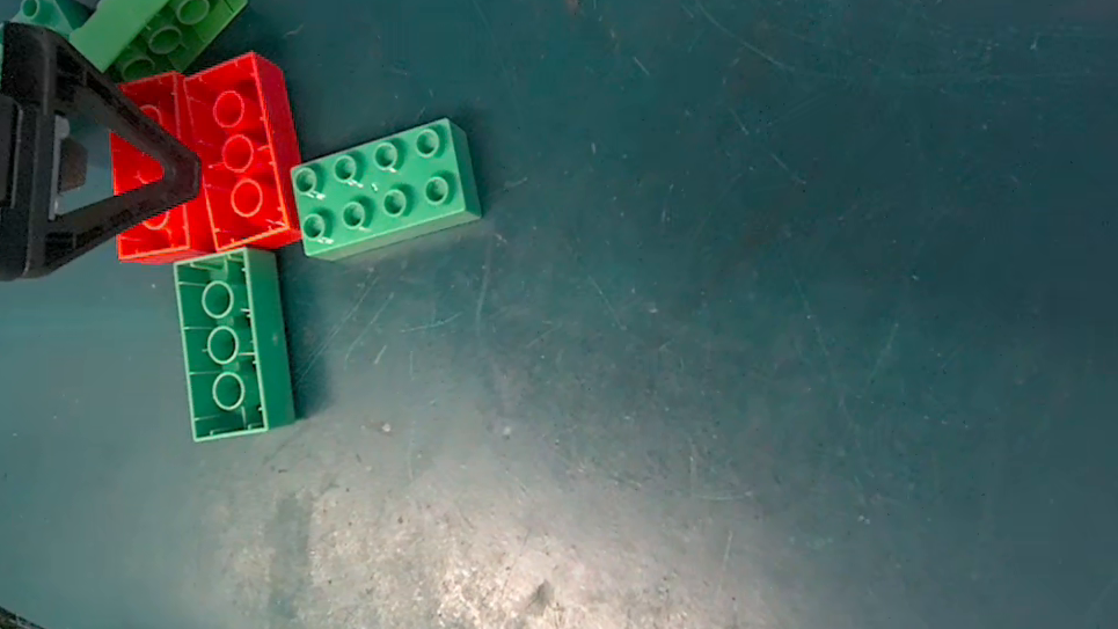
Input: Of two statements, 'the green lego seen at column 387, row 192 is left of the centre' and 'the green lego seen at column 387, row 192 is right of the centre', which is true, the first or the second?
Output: the first
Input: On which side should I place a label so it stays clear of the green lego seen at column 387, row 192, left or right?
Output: right
